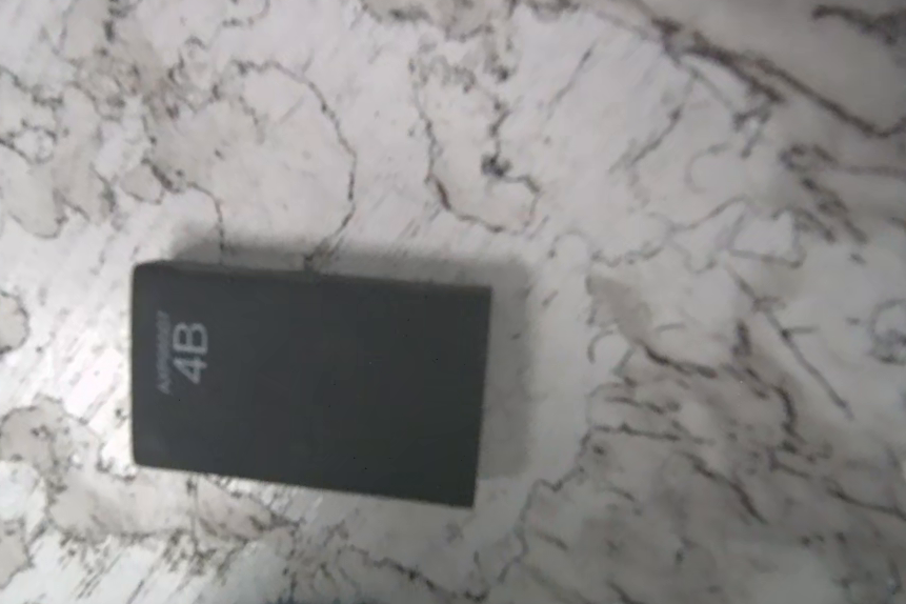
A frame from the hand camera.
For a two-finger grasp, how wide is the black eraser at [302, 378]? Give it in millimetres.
25 millimetres

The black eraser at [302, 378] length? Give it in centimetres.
4.4 centimetres

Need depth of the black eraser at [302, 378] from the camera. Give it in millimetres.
88 millimetres

